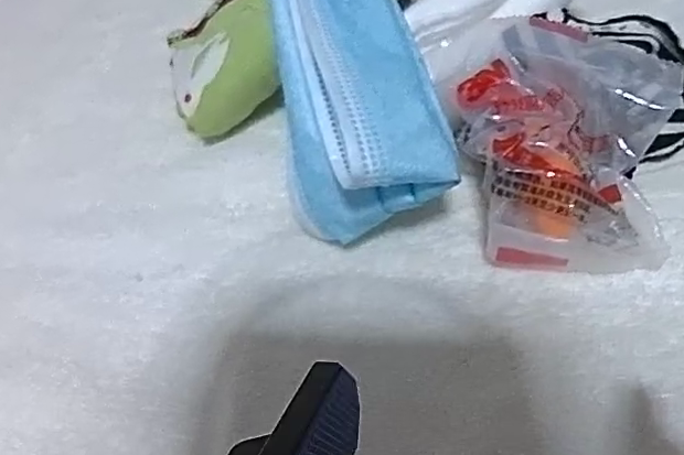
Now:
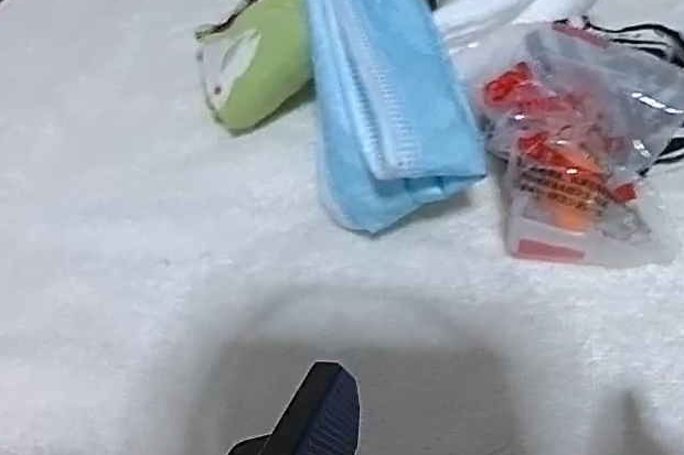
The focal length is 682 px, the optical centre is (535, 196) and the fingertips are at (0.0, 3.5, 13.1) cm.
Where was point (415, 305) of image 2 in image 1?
[393, 318]
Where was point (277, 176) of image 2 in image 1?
[250, 184]
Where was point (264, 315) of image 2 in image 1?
[237, 331]
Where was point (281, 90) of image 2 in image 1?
[253, 96]
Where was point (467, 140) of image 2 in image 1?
[438, 144]
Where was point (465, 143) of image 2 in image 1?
[436, 148]
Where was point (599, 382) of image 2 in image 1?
[586, 397]
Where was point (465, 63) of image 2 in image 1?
[437, 62]
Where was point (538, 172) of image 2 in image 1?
[516, 176]
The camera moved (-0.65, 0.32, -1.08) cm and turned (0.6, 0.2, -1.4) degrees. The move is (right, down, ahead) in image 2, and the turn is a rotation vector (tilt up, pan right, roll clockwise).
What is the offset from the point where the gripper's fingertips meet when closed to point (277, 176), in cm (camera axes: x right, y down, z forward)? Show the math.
Match in image 1: (250, 184)
Lens distortion: too large to triangulate
Depth ≈ 22.5 cm
Right of the camera ≈ -9.0 cm
Down from the camera ≈ -0.7 cm
From the fingertips = (right, down, depth) − fingertips = (-9.0, -0.7, 22.5) − (0.0, 3.5, 13.1) = (-9.0, -4.2, 9.4) cm
Between the fingers? no
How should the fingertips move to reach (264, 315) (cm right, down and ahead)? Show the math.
Match in image 1: (237, 331)
Lens distortion: too large to triangulate
Depth ≈ 18.4 cm
Right of the camera ≈ -7.9 cm
Down from the camera ≈ 3.4 cm
From the fingertips = (right, down, depth) − fingertips = (-7.9, 3.4, 18.4) − (0.0, 3.5, 13.1) = (-7.9, -0.1, 5.3) cm
Between the fingers? no
